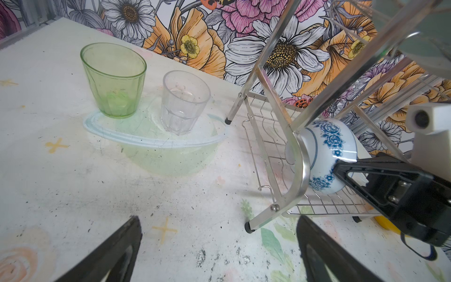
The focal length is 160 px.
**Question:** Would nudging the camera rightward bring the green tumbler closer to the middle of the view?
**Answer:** no

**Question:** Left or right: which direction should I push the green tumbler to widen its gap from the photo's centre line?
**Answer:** left

